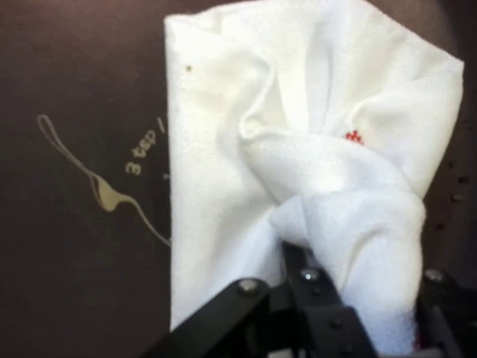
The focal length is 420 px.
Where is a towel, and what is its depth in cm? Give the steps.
Location: (315, 93)
Edges: (170, 177), (432, 177)
Size in the image = 432 - 170 = 262 px
Real size ~ 9.5 cm
Distance = focal length * real size / size in the image = 420 * 9.5 / 262 = 15.2 cm
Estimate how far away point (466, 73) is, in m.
0.177
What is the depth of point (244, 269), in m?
0.155
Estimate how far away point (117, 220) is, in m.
0.172
